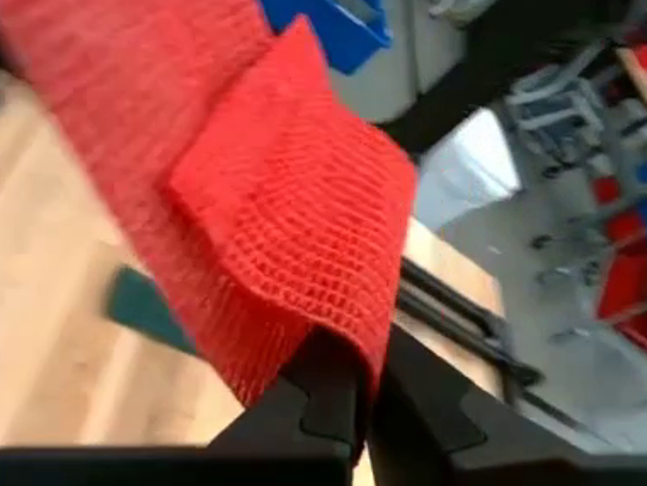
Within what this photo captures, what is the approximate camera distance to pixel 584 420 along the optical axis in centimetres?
278.2

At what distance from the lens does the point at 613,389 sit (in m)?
3.174

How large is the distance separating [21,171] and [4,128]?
4.2 cm

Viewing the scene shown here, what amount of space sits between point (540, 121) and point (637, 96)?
2.912 ft

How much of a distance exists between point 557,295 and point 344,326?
3.495 m

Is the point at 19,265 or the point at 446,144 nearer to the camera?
the point at 19,265

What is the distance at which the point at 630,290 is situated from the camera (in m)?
2.896

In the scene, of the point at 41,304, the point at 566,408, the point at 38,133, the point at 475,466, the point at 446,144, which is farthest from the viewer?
the point at 566,408

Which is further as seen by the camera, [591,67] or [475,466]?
[591,67]

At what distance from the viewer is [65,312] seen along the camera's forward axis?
41.3cm

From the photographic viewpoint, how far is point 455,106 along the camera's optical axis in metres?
0.498

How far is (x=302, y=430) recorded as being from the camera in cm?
6.1

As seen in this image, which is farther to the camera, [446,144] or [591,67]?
[591,67]

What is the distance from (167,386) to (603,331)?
302.3cm

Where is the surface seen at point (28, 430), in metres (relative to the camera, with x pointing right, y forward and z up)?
(-0.197, 0.358, -0.124)

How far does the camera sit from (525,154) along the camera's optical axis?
3.823 metres

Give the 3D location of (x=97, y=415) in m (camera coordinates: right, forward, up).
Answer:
(-0.164, 0.394, -0.125)

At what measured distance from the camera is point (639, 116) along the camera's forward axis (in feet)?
11.921

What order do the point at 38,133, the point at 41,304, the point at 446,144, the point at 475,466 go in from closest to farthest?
the point at 475,466 < the point at 41,304 < the point at 38,133 < the point at 446,144

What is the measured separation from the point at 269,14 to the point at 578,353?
247.2cm

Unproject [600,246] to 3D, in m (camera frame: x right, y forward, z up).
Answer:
(1.627, 3.269, -0.019)

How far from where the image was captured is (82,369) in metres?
0.402

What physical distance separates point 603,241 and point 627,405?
95.3 centimetres
